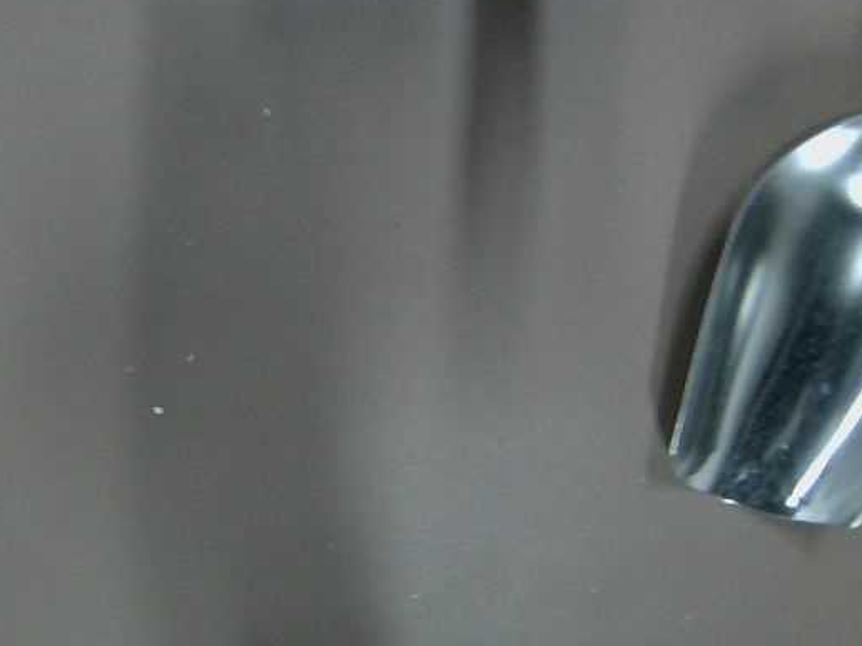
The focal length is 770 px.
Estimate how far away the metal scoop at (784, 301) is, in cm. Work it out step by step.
Real size ≈ 12.9 cm
Opposite edges: (784, 156), (784, 516)
Size in the image = 516 - 156 = 360 px
Depth = focal length * real size / size in the image = 770 * 12.9 / 360 = 27.6 cm
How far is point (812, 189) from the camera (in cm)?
26.1
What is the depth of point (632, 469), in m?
0.291
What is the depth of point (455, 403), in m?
0.292
